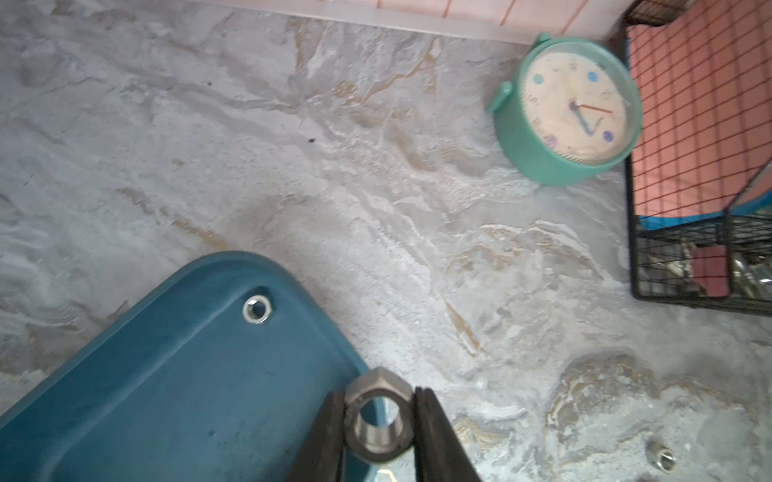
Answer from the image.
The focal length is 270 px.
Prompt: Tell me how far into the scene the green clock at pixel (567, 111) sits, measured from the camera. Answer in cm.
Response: Approx. 24.3 centimeters.

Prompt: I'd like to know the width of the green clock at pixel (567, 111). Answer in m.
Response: Approx. 0.119 meters.

